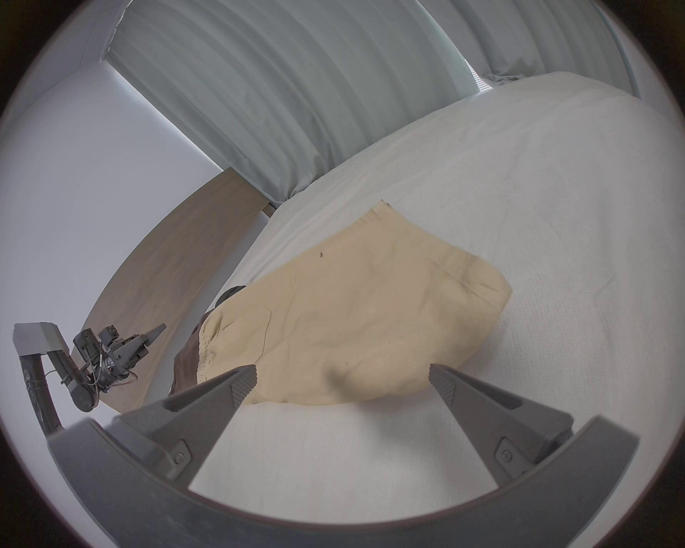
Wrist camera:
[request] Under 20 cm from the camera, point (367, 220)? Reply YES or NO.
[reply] NO.
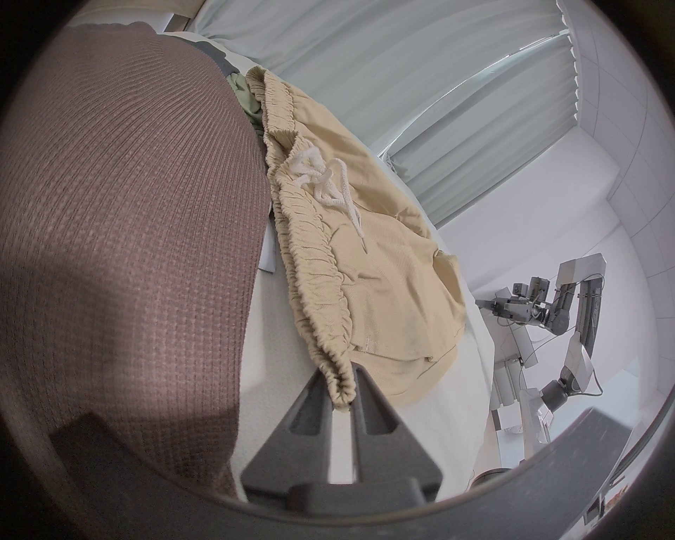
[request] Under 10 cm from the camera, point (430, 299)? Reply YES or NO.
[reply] NO.
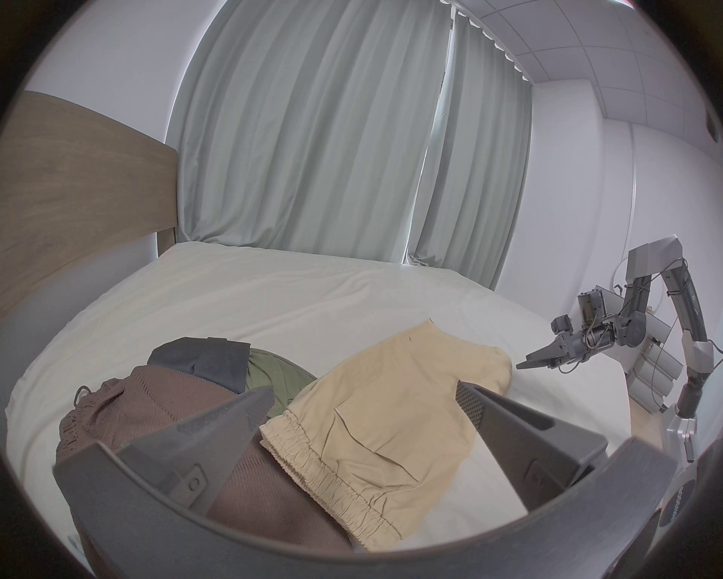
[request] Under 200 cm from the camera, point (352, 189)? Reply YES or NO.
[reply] YES.
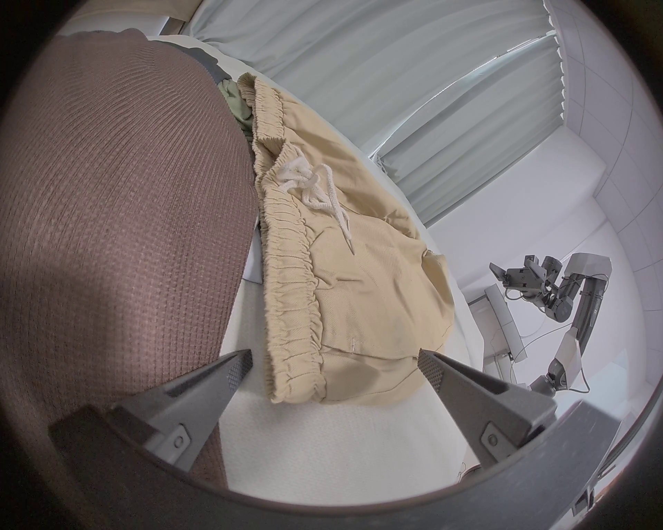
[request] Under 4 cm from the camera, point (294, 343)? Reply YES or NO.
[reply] NO.
